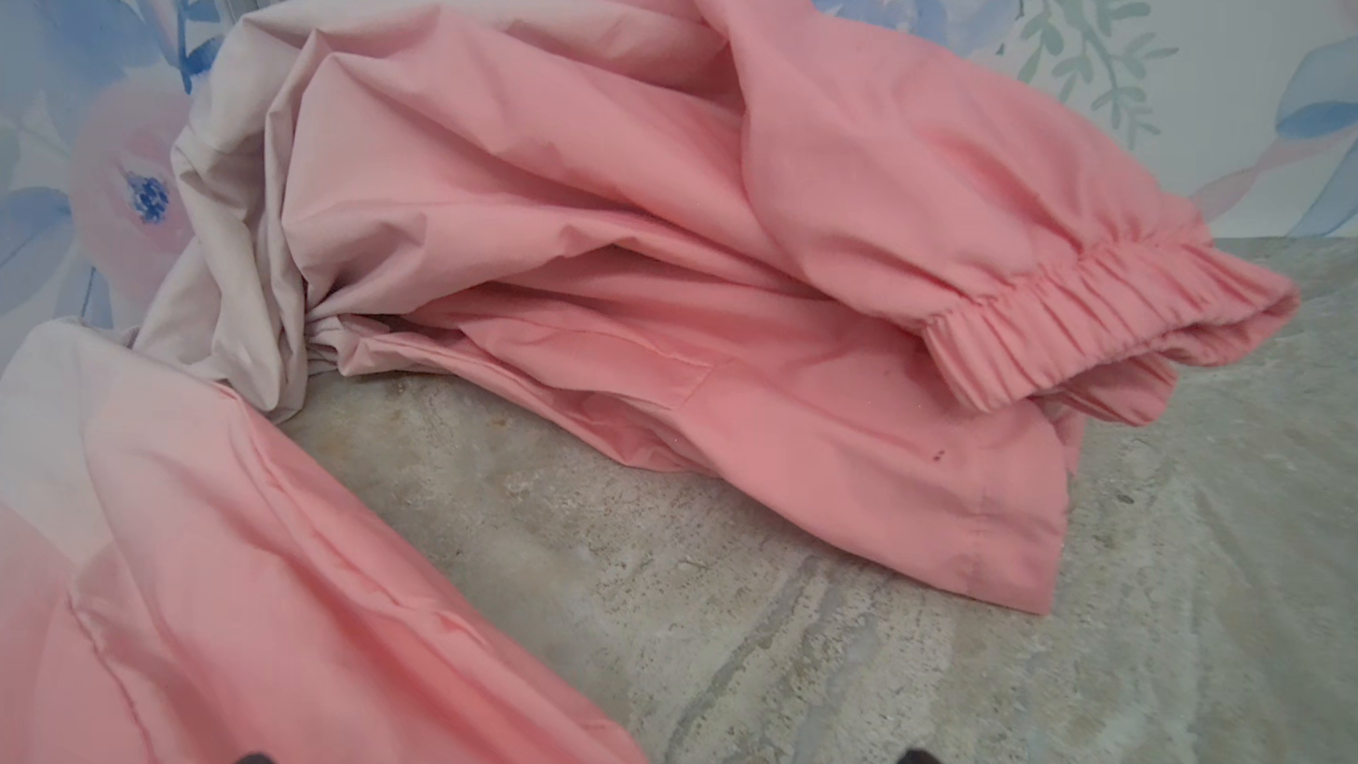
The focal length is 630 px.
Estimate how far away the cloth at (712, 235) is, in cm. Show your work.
True size ≈ 36.6 cm
Endpoints: (199, 100), (1203, 365)
Size in pixels = sqrt((1203 - 199)^2 + (365 - 100)^2) = 1038 px
Depth = focal length * true size / size in pixels = 630 * 36.6 / 1038 = 22.2 cm
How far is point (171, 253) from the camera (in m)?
0.36
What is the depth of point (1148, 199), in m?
0.18
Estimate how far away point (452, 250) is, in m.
0.23
